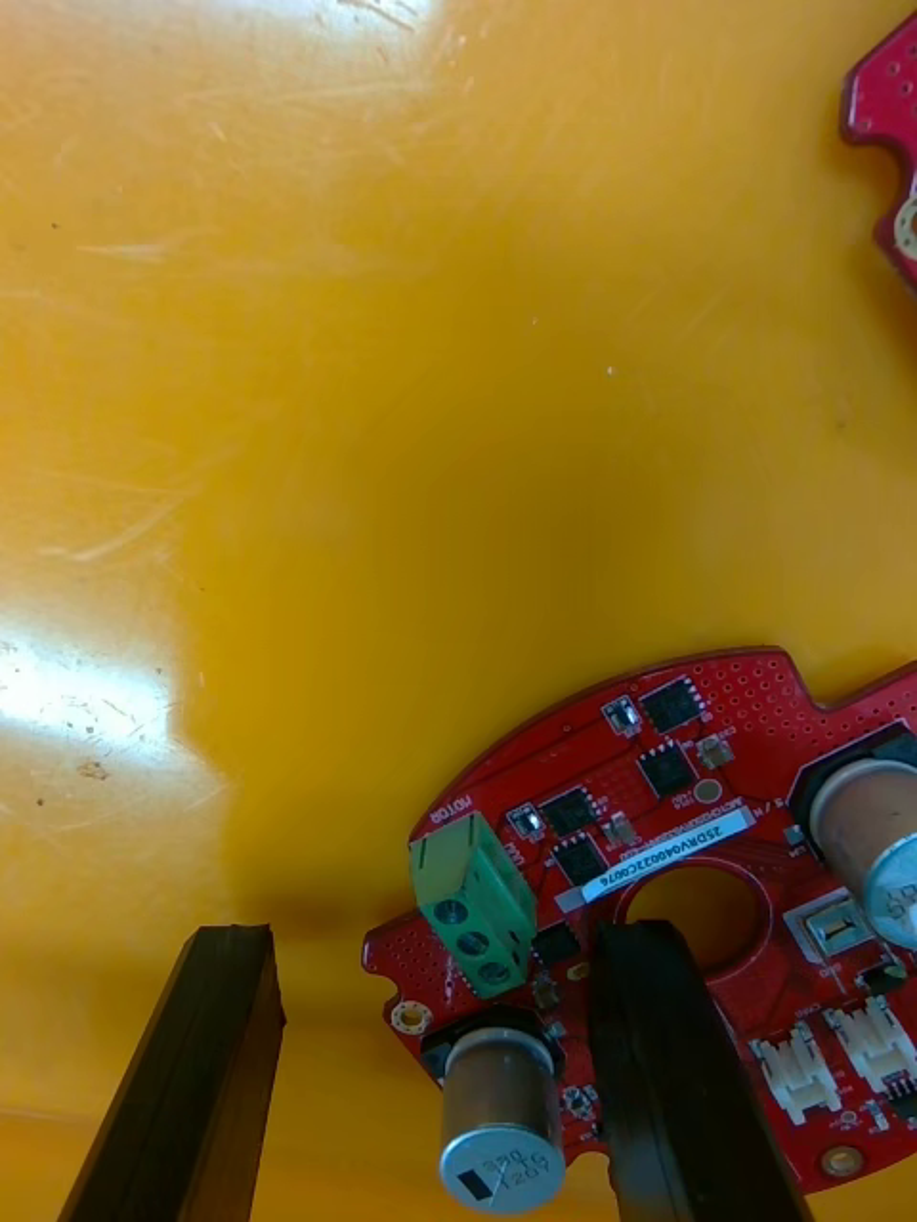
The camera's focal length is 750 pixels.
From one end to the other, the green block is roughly 22 mm.
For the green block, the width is 13 mm.
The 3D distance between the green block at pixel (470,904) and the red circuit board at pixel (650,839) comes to 25 mm.
